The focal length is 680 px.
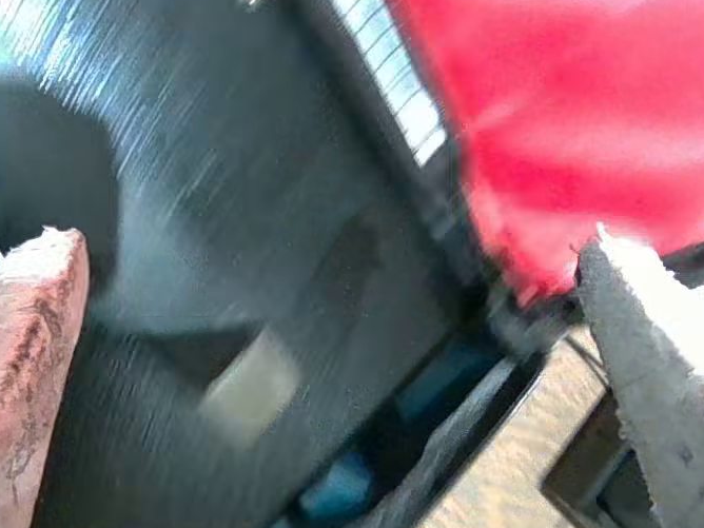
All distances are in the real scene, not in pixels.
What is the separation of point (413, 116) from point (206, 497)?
0.14 m

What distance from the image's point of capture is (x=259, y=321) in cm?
20.5

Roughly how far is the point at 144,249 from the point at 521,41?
0.12 metres

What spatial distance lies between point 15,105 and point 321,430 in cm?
13.8

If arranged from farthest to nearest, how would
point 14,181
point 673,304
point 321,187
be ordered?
1. point 321,187
2. point 14,181
3. point 673,304

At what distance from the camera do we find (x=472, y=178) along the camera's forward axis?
0.751 ft

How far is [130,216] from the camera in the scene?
176 mm

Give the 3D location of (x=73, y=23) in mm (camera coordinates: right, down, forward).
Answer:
(-67, -57, 158)

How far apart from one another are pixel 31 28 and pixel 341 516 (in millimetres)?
171

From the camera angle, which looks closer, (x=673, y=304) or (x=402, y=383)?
(x=673, y=304)

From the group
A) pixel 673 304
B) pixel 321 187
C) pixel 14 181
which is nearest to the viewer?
pixel 673 304

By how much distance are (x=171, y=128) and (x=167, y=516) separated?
0.379 feet

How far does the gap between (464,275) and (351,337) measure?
0.156 feet

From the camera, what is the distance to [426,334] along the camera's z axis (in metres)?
0.25

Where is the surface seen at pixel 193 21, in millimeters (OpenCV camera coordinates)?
(-42, -63, 177)

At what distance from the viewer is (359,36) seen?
20.1cm

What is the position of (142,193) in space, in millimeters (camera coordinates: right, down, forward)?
(-56, -19, 176)

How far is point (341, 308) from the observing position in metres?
0.22

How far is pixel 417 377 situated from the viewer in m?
0.25

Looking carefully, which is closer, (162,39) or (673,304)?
(673,304)

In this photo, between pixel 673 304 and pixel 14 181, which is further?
pixel 14 181

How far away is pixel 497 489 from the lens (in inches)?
19.21

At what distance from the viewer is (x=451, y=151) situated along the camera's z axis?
224 millimetres
